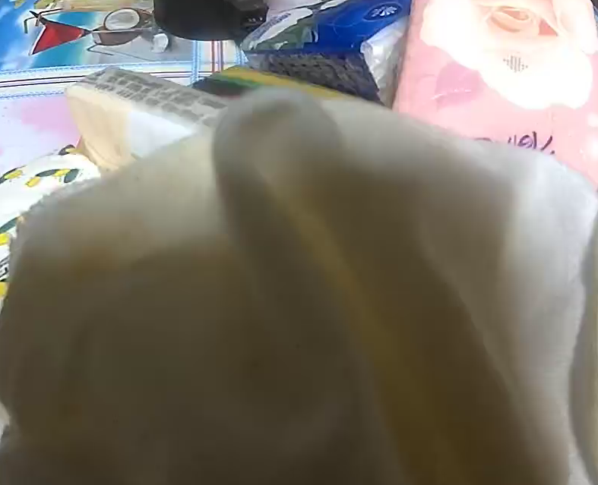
Is the gap between the camera and point (300,32) smaller than 300 millimeters? True or false?
Answer: true
What depth would a depth sensor at the camera report for point (104,33)? Roughly is fine.
Answer: Depth: 202 millimeters.
which one closer to camera, point (516,71) or point (263,43)?
Answer: Point (516,71) is nearer the lens.
Which one's nearer, point (454,64) or point (12,6)?
Answer: Point (454,64) is nearer.
Along the viewing direction, how far away is point (90,57)? Roughly is fine.
Answer: Looks like 189 millimeters.
In three-dimensional space, how far apart are point (263,43) and point (104,33)? Roughly is fine.
Answer: 93 millimeters or so.
What's the 3D distance point (90,57) to point (300,32)? Roughly is fine.
Answer: That's roughly 102 millimeters.
